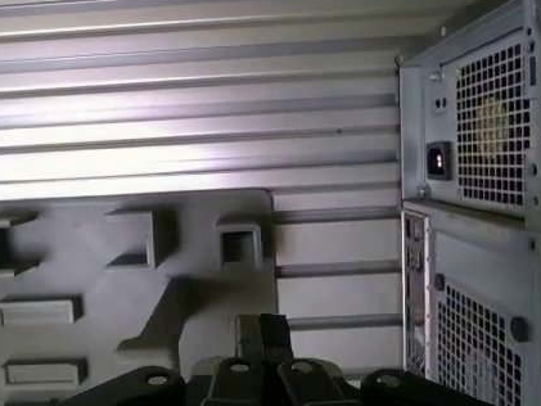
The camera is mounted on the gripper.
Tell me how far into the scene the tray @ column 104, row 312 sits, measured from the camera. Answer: 357 millimeters.
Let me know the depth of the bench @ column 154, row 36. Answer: It's roughly 349 millimeters from the lens.
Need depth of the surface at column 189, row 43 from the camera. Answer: Looks like 351 millimeters.
